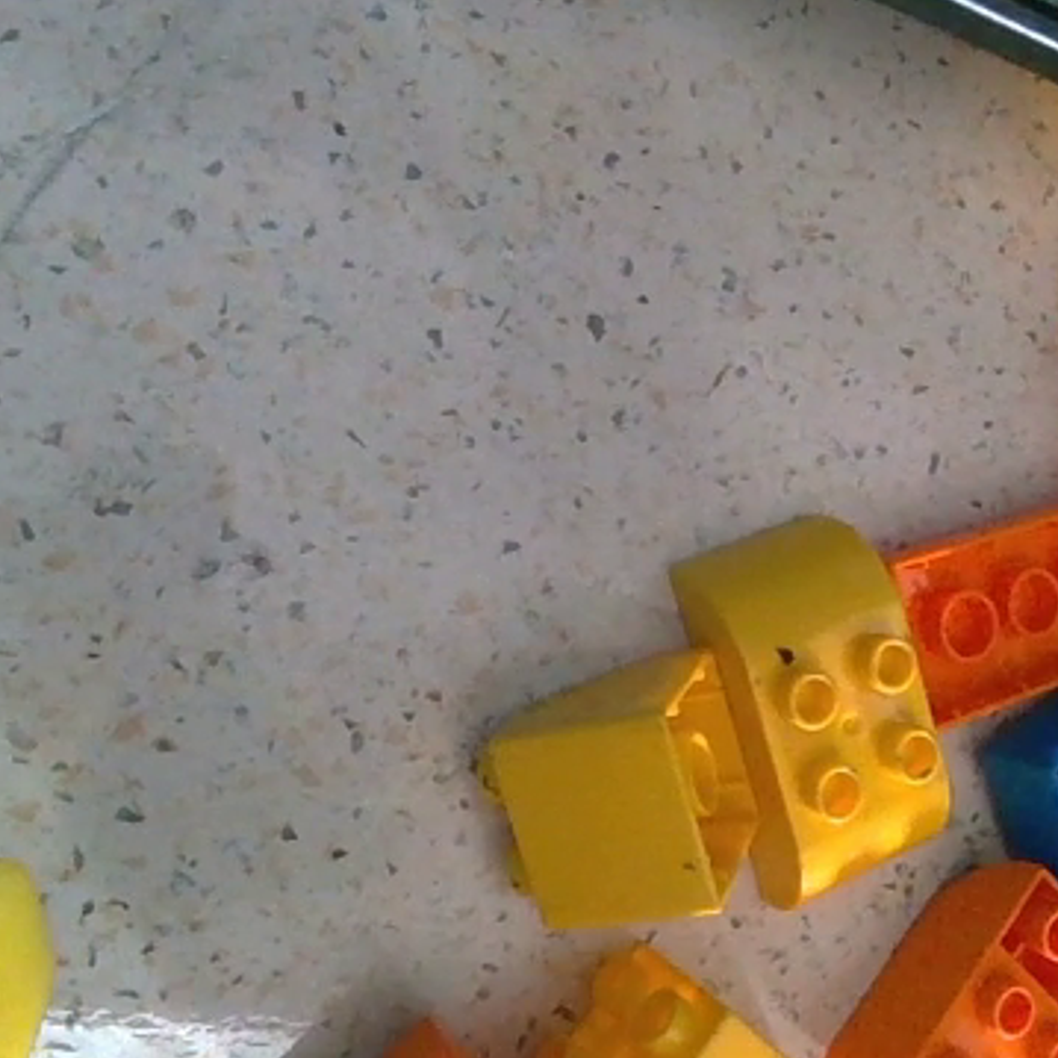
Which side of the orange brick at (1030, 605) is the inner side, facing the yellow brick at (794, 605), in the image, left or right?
Left.
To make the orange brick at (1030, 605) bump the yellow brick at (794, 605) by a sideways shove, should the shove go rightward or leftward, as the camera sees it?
Leftward.
